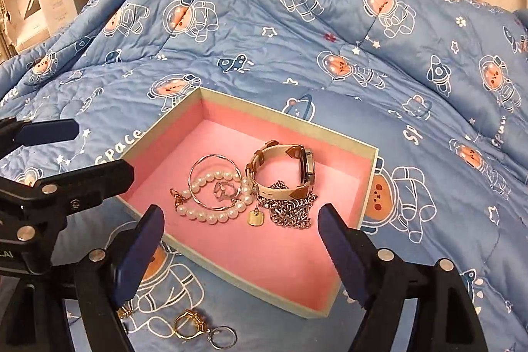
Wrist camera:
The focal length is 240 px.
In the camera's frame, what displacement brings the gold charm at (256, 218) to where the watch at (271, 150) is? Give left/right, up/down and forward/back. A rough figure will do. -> Right by 2 cm, up by 6 cm, forward by 3 cm.
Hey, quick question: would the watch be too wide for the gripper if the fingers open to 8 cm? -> Nope.
